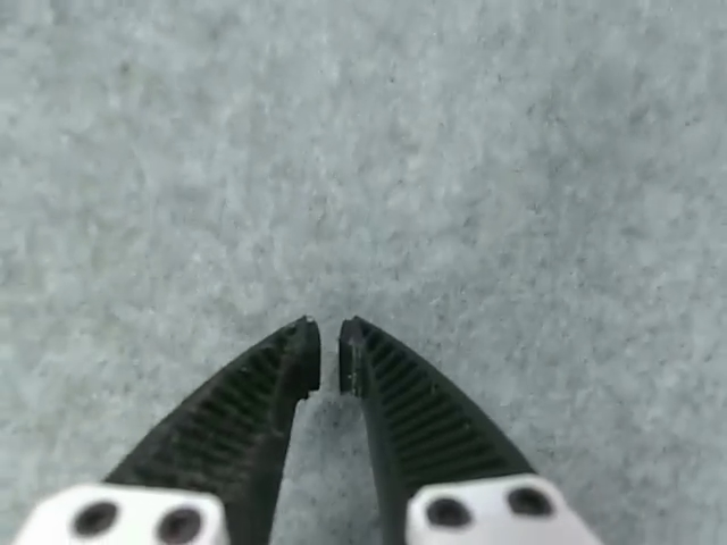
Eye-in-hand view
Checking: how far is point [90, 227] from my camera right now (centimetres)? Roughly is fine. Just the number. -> 13
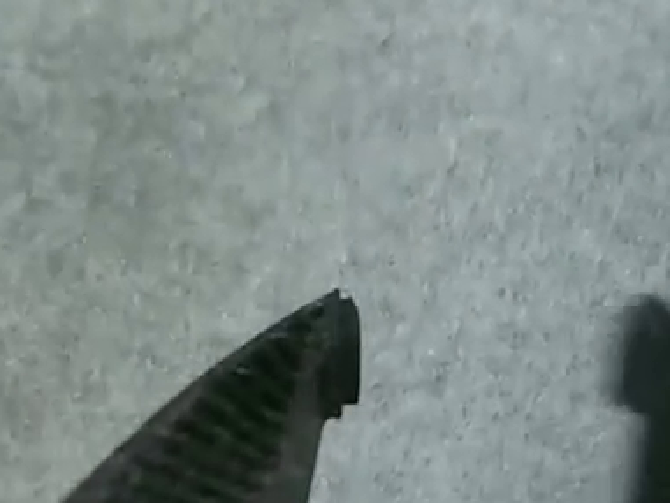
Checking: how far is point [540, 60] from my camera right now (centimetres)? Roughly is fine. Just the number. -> 28
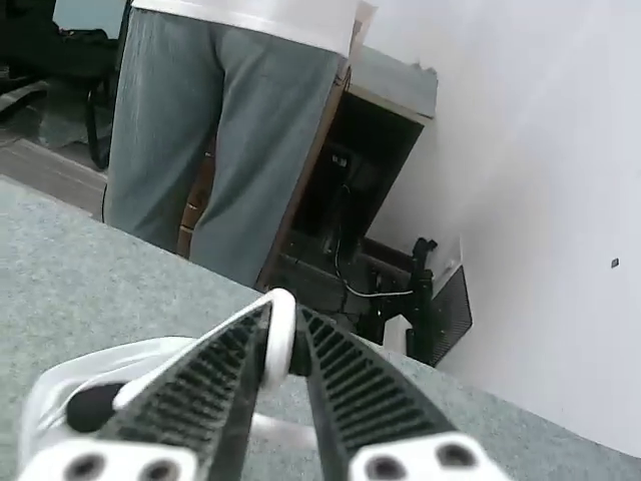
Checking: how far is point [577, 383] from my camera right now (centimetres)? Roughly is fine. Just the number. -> 81
